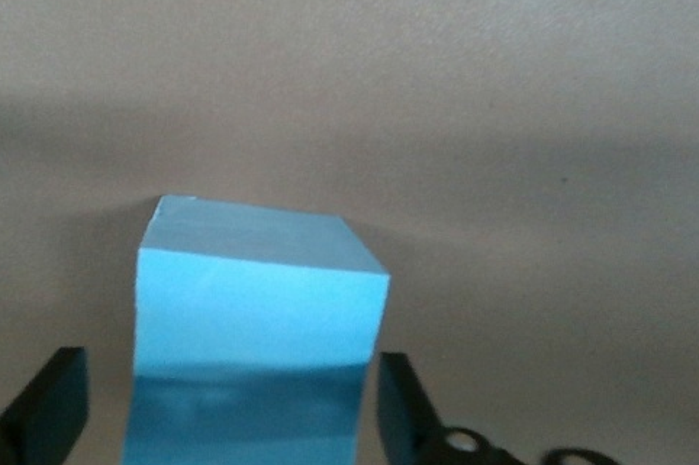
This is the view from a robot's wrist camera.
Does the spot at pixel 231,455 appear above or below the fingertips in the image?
The spot at pixel 231,455 appears below the fingertips in the image.
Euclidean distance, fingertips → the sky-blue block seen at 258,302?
4.4 centimetres away.
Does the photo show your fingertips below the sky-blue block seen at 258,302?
Yes.
